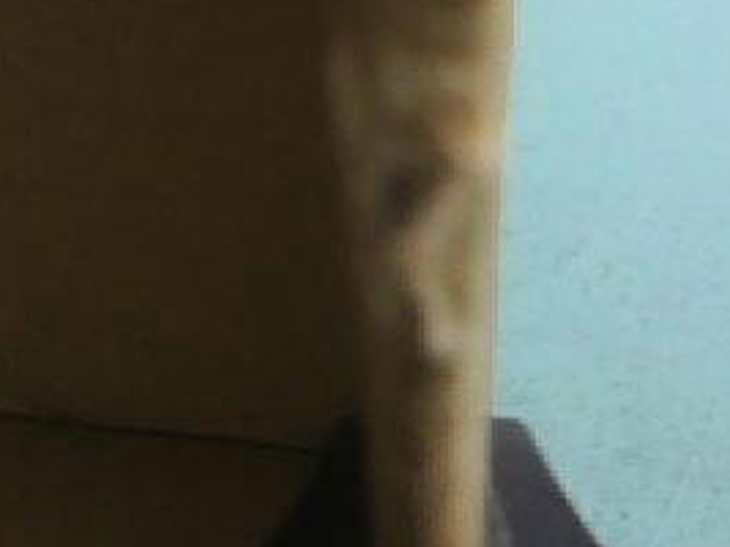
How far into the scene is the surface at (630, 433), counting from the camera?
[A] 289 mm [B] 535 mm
[A]
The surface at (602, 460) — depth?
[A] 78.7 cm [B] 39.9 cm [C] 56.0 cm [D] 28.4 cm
[D]
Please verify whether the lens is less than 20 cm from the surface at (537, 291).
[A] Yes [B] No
[B]
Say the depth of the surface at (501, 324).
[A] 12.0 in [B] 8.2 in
[A]
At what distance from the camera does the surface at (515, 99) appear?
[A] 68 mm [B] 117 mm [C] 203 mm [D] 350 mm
[D]
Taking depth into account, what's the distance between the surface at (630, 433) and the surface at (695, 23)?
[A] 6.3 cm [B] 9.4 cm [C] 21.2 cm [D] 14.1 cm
[D]
